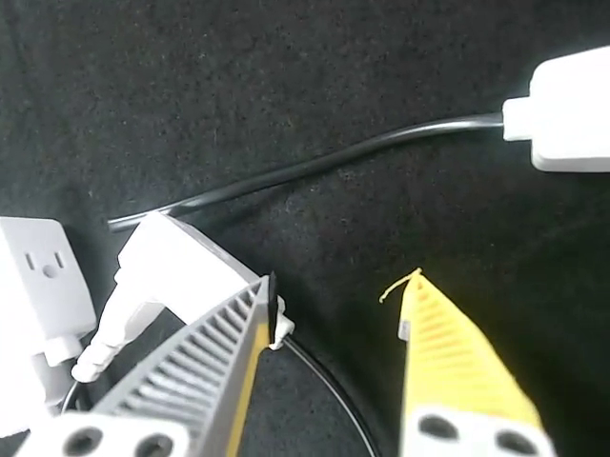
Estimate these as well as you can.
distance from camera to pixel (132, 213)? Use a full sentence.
Seen from the camera, pixel (132, 213) lies at a depth of 17.5 cm.
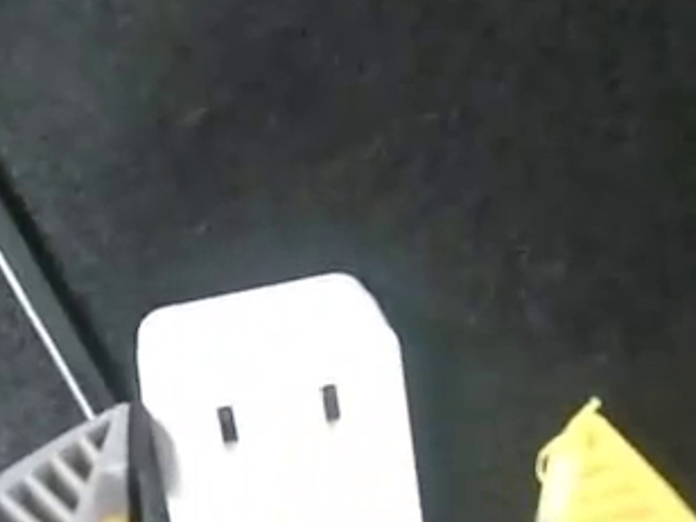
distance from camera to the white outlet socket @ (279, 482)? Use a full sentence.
Seen from the camera, the white outlet socket @ (279, 482) lies at a depth of 12.0 cm.
